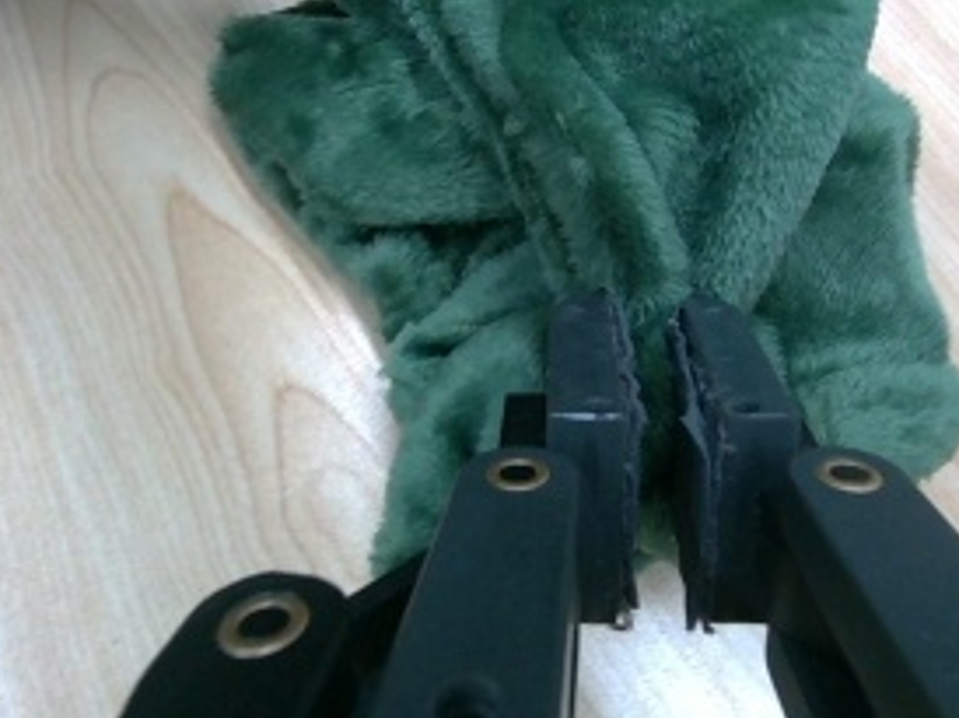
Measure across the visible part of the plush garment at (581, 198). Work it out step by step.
Real span ≈ 12.0 cm
Edges: (321, 246), (916, 137)
Span in pixels = sqrt((916 - 321)^2 + (246 - 137)^2) = 605 px
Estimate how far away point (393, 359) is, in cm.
15.2
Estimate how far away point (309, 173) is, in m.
0.153
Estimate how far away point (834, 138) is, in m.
0.108
